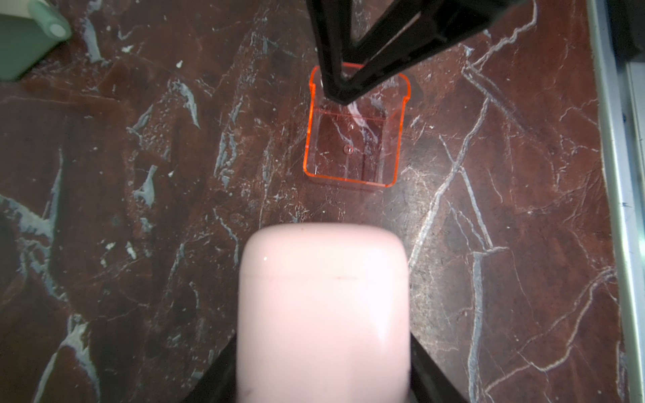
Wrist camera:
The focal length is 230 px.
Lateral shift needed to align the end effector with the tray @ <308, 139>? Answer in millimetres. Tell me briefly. Should be 9 mm to the left.
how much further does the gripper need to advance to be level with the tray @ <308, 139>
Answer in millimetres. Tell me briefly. Estimated 90 mm.
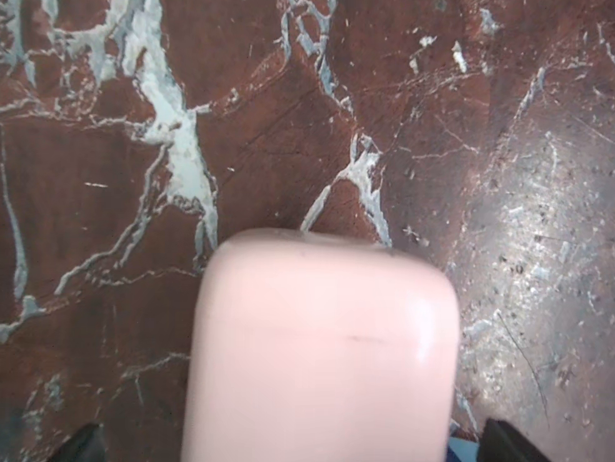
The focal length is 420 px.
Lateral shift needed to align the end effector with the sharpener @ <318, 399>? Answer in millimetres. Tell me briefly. Should be 4 mm to the right.
